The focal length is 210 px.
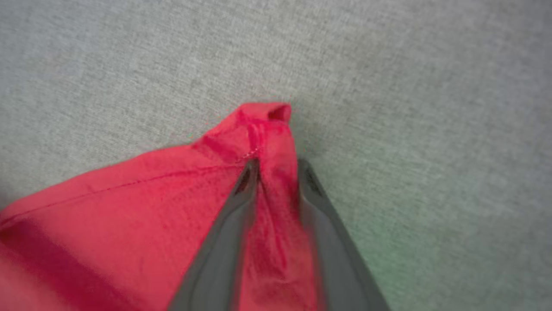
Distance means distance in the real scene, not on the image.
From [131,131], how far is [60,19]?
0.263 feet

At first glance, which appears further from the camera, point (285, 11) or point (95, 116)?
point (95, 116)

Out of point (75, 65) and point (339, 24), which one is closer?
point (339, 24)

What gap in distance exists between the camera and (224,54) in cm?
11.9

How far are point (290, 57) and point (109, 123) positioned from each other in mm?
127

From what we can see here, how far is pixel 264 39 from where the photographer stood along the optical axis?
0.115 m

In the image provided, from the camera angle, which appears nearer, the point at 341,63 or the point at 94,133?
the point at 341,63

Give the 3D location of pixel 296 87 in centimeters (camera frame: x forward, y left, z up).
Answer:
(11.5, -1.2, 3.6)

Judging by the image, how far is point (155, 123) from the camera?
13.4cm

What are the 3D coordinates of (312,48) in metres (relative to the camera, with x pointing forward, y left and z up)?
(0.111, -0.020, 0.055)

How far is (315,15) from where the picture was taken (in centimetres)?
10.9

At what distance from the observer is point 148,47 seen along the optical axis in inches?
4.96

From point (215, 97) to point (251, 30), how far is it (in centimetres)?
4.2

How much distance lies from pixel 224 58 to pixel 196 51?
0.058 feet

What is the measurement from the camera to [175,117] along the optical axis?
0.430 ft

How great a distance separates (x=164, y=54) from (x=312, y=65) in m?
0.089

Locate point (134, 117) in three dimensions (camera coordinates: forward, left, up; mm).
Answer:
(135, 91, 23)

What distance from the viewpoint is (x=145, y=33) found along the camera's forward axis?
125 mm

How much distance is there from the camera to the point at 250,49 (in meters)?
0.117

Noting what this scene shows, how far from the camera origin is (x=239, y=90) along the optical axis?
0.398 feet

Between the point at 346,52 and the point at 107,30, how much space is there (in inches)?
5.74
